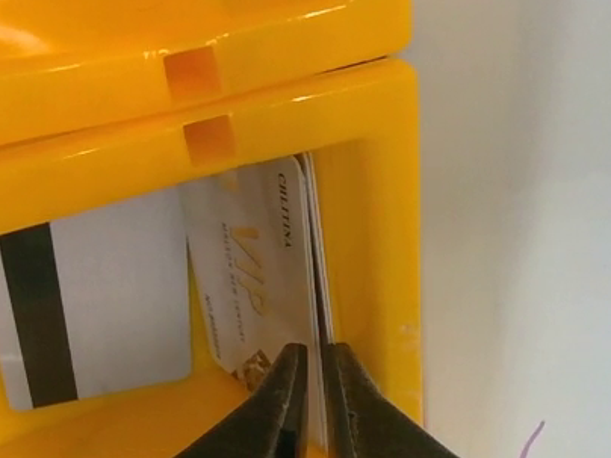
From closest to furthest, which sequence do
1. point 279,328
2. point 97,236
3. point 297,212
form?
point 297,212 < point 279,328 < point 97,236

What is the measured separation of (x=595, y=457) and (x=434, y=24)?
140 millimetres

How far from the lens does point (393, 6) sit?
100 mm

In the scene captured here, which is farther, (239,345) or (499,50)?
(239,345)

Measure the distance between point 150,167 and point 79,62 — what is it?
16mm

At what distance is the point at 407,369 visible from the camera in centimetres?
13.7

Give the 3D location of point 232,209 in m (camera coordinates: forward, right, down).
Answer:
(0.153, -0.017, -0.004)

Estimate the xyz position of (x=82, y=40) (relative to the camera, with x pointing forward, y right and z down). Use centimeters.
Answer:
(9.8, -3.2, -2.7)

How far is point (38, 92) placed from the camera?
0.09 meters

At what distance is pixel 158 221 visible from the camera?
177 millimetres

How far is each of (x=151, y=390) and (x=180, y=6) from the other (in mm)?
127

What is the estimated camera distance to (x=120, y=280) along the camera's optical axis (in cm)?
18.1

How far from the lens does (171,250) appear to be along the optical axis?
0.598 ft

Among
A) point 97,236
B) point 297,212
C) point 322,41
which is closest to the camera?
point 322,41

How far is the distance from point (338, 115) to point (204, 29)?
23 mm

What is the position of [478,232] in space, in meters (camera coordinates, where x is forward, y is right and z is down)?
(0.172, 0.045, 0.001)

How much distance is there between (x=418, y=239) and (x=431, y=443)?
1.84 inches

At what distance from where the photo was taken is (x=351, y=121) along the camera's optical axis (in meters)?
0.10

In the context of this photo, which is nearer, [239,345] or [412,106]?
[412,106]

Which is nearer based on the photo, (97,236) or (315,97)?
(315,97)

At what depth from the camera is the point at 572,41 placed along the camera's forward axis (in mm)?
139

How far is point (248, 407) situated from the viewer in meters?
0.10

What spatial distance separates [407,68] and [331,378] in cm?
5.4
